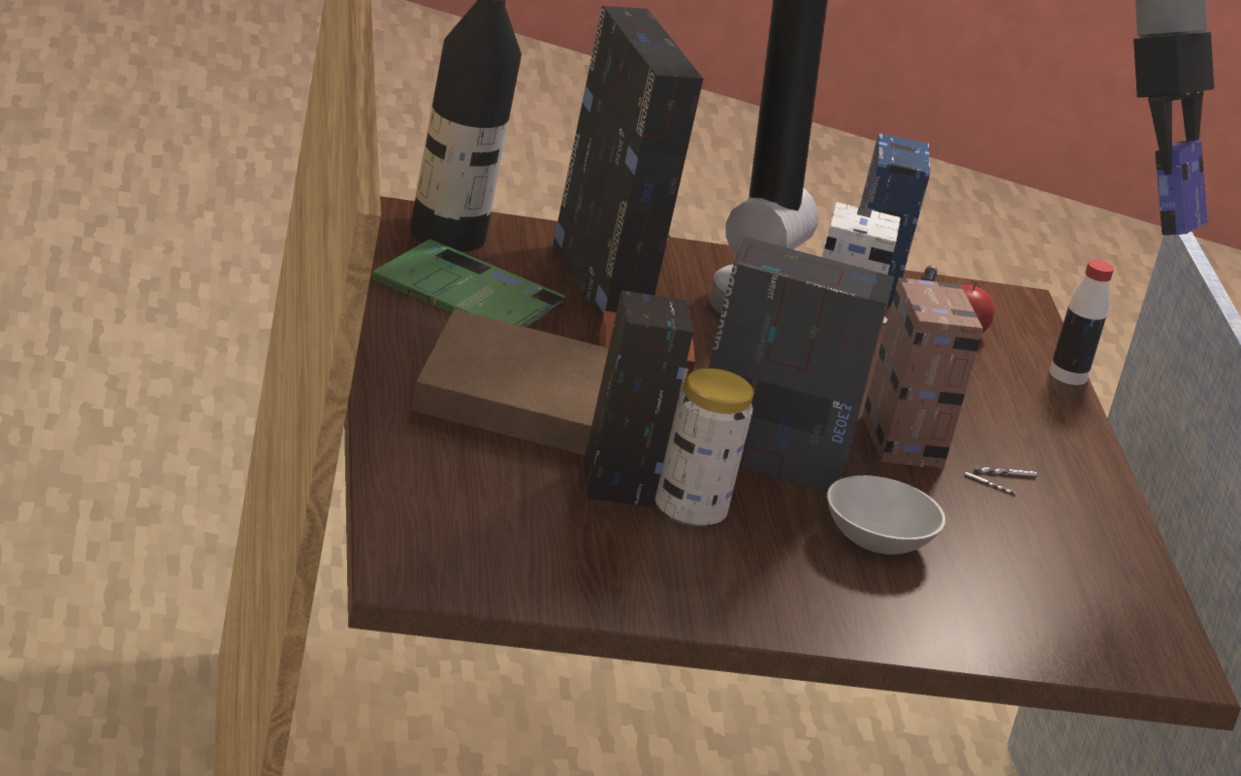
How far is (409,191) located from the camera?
205.52 inches

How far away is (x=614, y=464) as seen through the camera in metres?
3.051

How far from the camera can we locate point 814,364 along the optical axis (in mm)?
3118

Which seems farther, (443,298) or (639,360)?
(443,298)

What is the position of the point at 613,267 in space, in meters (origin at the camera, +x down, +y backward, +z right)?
(-0.132, -3.387, -0.008)

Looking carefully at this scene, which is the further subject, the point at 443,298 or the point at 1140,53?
the point at 443,298

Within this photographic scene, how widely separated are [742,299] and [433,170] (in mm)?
517

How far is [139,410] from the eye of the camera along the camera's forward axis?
172.88 inches

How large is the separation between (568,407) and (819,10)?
54.2cm

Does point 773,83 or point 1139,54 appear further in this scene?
point 773,83

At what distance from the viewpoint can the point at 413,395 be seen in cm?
318.6

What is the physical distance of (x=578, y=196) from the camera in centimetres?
349.1

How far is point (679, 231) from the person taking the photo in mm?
5293

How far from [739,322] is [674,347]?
142mm

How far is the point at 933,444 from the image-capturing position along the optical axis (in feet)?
10.680

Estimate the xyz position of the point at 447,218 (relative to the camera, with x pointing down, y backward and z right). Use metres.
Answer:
(-0.191, -3.484, -0.195)

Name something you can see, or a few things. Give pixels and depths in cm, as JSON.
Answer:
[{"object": "box", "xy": [513, 381], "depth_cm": 317.9}, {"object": "book", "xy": [466, 285], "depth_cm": 341.3}]

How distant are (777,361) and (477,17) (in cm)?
56.5
